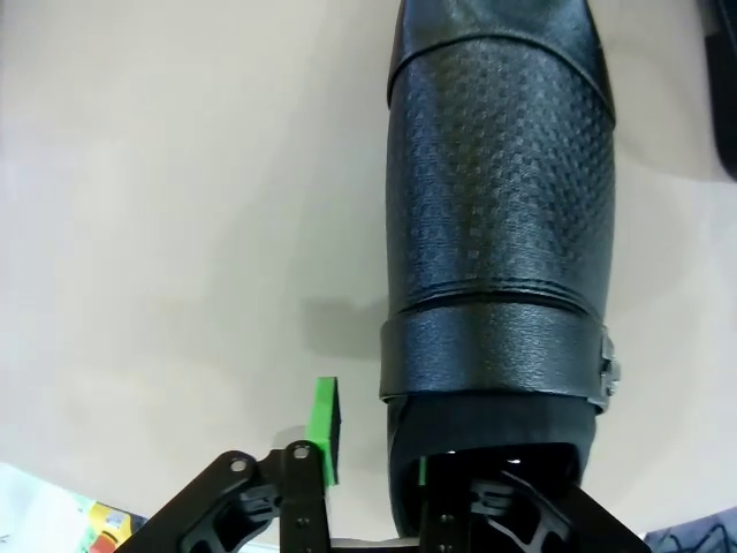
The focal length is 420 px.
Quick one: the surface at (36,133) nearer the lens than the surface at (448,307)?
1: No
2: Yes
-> 1
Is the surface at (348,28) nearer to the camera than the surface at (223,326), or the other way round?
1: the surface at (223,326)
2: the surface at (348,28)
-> 2
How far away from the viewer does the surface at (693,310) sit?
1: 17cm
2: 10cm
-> 1
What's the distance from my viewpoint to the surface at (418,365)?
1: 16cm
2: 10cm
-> 2
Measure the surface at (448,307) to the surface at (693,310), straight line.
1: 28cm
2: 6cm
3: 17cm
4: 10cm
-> 3
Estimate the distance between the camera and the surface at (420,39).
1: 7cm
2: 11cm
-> 2
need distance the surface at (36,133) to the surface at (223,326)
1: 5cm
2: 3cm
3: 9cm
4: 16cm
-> 4
